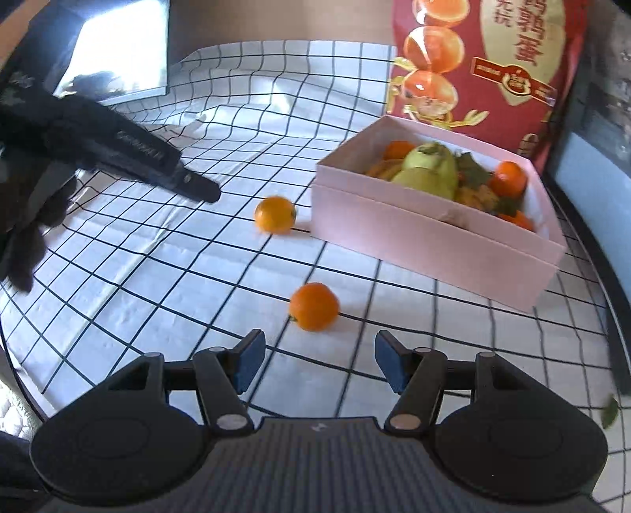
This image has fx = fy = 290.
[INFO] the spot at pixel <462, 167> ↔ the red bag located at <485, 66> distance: 15.7 centimeters
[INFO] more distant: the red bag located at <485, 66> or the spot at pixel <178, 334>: The red bag located at <485, 66>
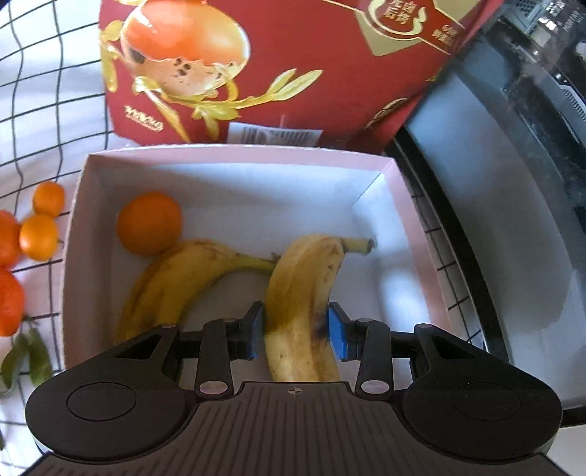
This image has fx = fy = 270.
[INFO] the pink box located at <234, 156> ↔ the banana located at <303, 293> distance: 8.2 centimeters
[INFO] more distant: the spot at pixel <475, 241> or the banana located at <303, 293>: The spot at pixel <475, 241>
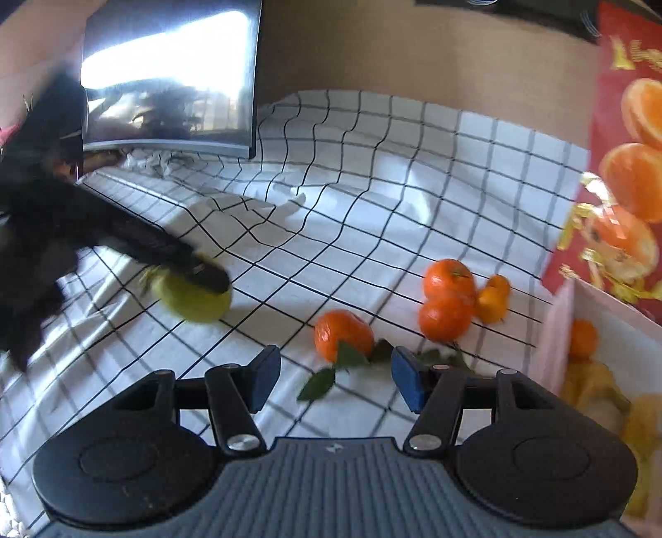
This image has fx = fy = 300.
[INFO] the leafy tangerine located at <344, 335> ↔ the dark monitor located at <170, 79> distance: 46.1 centimeters
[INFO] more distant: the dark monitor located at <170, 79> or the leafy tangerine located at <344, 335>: The dark monitor
